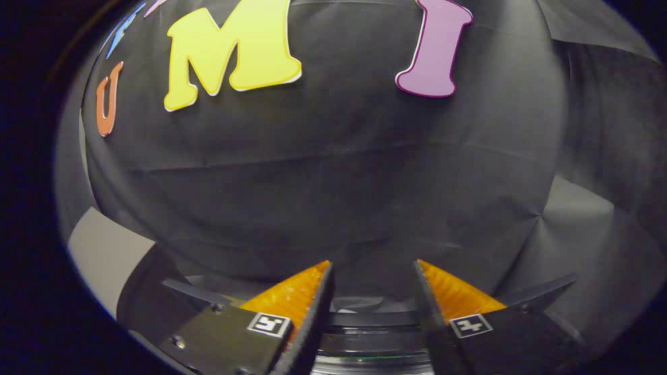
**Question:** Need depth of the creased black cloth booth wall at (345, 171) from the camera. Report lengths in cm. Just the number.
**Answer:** 47.9

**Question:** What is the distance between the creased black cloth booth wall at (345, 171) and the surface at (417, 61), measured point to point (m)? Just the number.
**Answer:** 0.312

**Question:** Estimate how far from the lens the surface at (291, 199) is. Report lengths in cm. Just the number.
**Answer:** 52.3

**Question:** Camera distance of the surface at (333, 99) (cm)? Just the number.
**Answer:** 39.2

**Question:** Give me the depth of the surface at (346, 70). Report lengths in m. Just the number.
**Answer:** 0.357

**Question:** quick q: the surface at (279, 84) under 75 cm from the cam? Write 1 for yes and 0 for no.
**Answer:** 1

